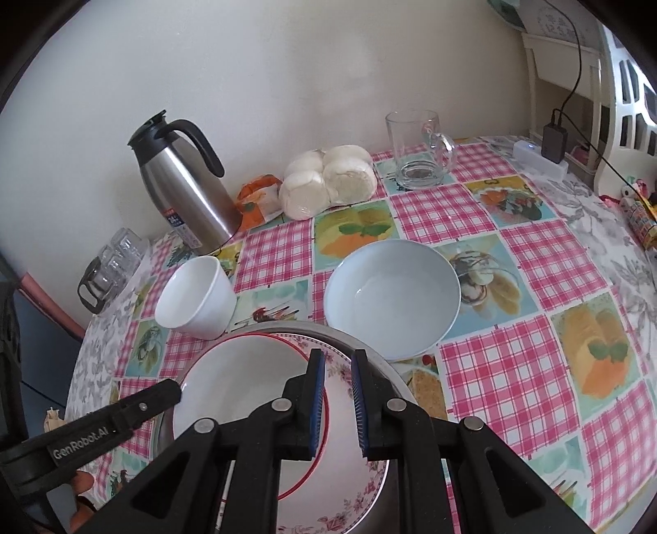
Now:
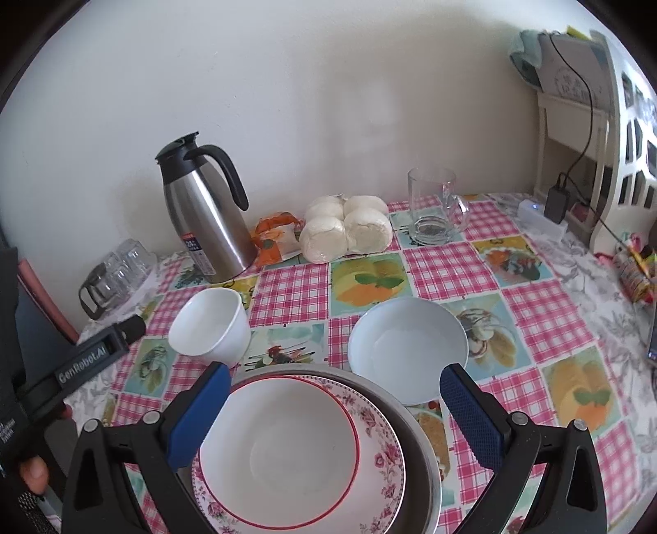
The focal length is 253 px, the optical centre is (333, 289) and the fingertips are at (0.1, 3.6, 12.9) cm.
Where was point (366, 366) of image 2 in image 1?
[347, 318]
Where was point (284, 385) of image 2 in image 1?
[254, 343]
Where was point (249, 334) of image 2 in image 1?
[234, 299]
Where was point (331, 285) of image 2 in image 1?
[315, 239]
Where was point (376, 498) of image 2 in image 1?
[360, 471]
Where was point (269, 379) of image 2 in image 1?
[234, 339]
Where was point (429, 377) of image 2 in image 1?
[422, 328]
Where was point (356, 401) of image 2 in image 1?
[334, 358]
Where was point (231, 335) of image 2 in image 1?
[211, 302]
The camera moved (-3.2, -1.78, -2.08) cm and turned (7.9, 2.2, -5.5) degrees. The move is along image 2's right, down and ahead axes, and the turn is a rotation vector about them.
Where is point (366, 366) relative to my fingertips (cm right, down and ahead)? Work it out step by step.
Match in image 1: (347, 318)
Lens distortion: small
With the camera's turn undone = (347, 318) rotated by (-7.9, -2.2, 5.5) degrees = (333, 355)
Parallax in x = 333 − 366 = -33 px
Pixels from centre = 333 − 333 = 0 px
Depth = (focal length × move right − pixels from centre × move ahead) / parallax = (253 × (-3.2) − 0 × (-2.08)) / (-33) = (-809.6 − 0) / (-33) = -809.6 / (-33) = 24.5 cm
Right of the camera ≈ 3.4 cm
Down from the camera ≈ 7.7 cm
Offset = (right, down, depth) − fingertips = (3.4, 7.7, 24.5) − (0.1, 3.6, 12.9) = (3.3, 4.1, 11.6) cm
Between the fingers? no
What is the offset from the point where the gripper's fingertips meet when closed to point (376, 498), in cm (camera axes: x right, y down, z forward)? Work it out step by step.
Match in image 1: (360, 471)
Lens distortion: too large to triangulate
Estimated depth ≈ 14.5 cm
Right of the camera ≈ 3.4 cm
Down from the camera ≈ 16.3 cm
Offset = (right, down, depth) − fingertips = (3.4, 16.3, 14.5) − (0.1, 3.6, 12.9) = (3.3, 12.7, 1.6) cm
Between the fingers? no
